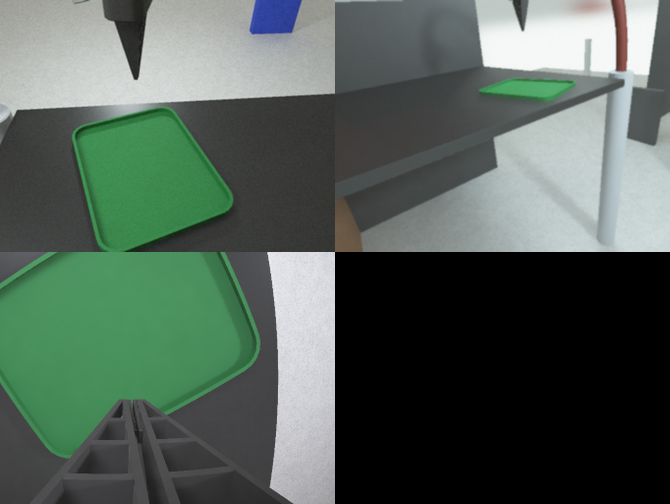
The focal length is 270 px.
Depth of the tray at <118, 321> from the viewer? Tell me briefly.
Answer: Around 30.3 cm.
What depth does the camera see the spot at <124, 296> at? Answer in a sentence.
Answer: It's 29.5 cm away.
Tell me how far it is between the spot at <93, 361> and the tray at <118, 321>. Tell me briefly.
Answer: Approximately 5.6 cm.
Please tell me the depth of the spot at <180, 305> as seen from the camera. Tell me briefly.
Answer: Around 31.2 cm.
